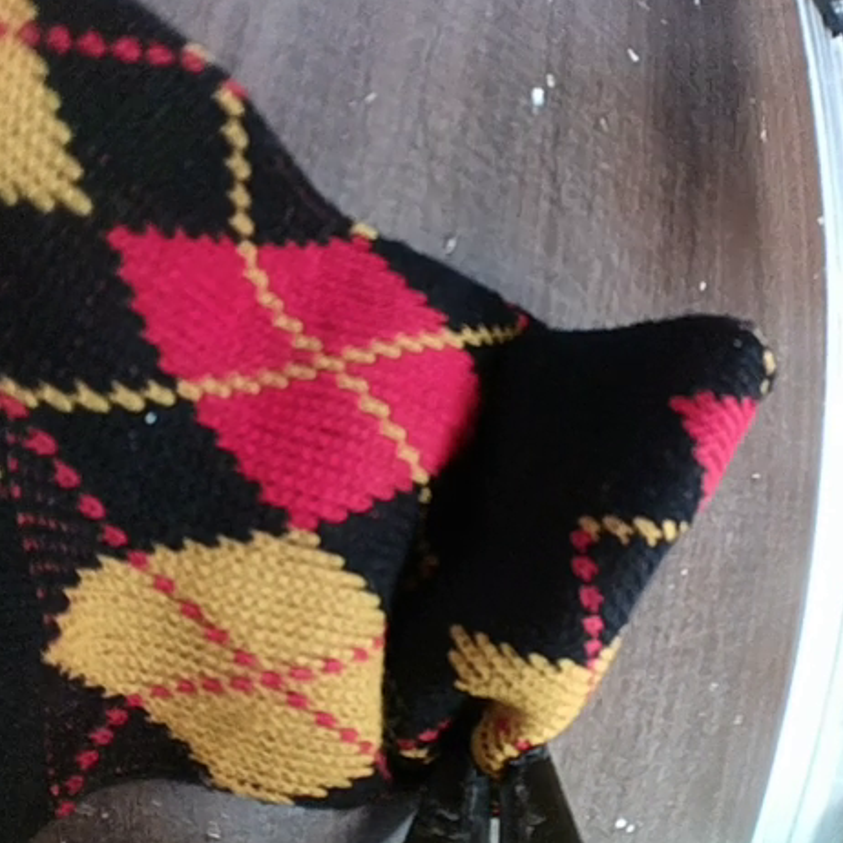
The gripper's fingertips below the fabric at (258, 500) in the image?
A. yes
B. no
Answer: A. yes
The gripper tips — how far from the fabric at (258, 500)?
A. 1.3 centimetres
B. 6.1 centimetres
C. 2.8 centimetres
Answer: B. 6.1 centimetres
